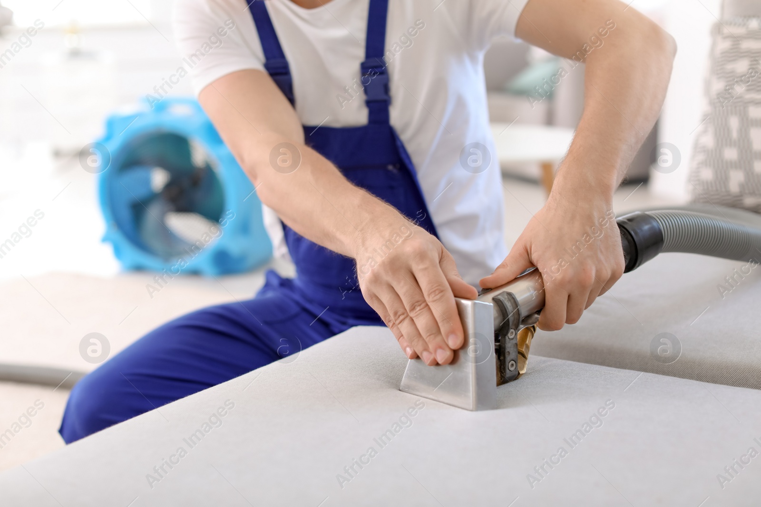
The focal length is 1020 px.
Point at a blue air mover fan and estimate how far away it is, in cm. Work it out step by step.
Position in the image: (177, 193)
Opposite edges: (114, 115), (239, 272)
Size in the image = √((239 - 114)² + (272 - 115)²) = 201 px
Actual size ≈ 47.0 cm
Depth = focal length × actual size / size in the image = 1020 × 47.0 / 201 = 238.5 cm
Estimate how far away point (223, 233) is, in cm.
234.3
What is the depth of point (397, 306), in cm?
96.5
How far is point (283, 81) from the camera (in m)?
1.257
